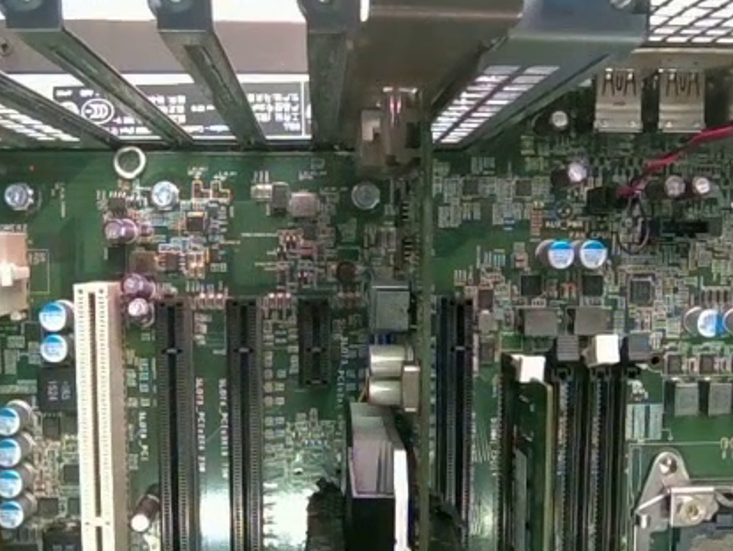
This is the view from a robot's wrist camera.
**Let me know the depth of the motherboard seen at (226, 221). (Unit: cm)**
About 20.3cm.

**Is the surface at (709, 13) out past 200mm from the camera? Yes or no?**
No.

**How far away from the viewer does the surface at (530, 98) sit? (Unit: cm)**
About 13.7cm.

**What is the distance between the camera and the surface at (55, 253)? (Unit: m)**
About 0.199m.

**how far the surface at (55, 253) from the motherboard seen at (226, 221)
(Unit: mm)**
About 50mm.

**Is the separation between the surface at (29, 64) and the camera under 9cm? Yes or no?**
No.

